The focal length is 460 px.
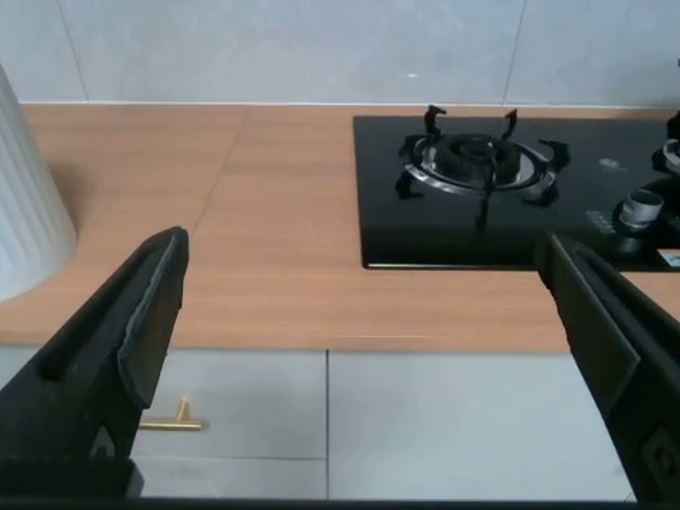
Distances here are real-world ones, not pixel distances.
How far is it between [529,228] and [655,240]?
0.449 feet

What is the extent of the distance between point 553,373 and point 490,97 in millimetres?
634

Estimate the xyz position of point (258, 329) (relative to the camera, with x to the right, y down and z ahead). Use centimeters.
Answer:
(-7.5, 6.8, 42.4)

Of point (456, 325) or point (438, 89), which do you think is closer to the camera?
point (456, 325)

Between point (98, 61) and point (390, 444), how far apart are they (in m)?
0.84

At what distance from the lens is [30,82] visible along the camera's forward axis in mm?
883

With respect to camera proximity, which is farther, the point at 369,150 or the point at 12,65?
the point at 12,65

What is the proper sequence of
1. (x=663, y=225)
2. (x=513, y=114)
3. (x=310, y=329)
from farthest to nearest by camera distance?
(x=513, y=114) > (x=663, y=225) > (x=310, y=329)

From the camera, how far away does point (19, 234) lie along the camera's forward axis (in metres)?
0.43

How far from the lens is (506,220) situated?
542 millimetres

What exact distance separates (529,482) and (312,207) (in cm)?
46.8

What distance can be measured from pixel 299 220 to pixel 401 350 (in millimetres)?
196

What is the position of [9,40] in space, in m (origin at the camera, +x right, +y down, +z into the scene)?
(-0.610, -0.396, 0.832)

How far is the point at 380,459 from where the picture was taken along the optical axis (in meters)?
0.58

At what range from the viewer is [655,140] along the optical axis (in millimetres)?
712

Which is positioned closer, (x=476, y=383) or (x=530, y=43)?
(x=476, y=383)

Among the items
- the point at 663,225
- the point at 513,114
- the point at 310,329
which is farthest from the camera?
the point at 513,114

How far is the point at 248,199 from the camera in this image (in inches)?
22.39

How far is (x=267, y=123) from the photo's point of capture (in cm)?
74.0

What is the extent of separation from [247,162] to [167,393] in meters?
0.32

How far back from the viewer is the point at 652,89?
91.3 cm

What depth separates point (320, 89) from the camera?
897 mm

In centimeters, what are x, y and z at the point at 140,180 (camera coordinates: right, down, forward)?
(-26.2, -9.8, 60.1)
